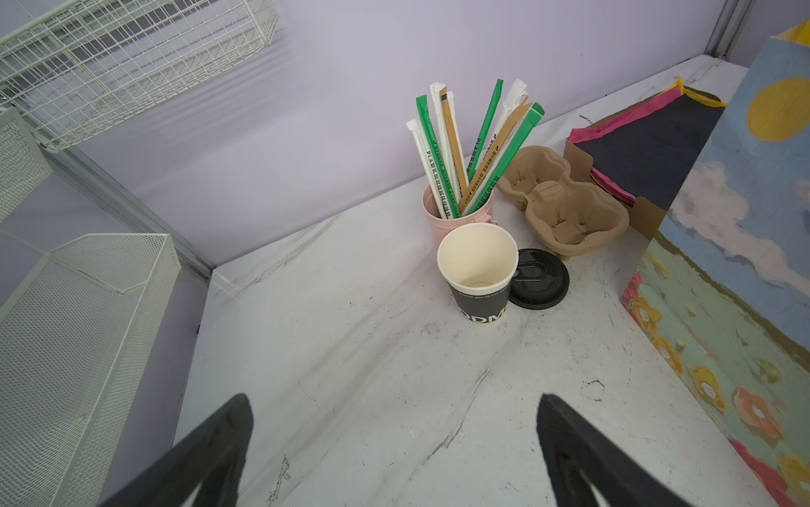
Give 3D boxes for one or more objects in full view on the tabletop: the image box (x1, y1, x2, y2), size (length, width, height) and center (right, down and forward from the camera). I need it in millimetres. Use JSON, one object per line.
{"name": "white paper cup", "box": [437, 223, 518, 323], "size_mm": [86, 84, 109], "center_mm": [95, 34, 363]}

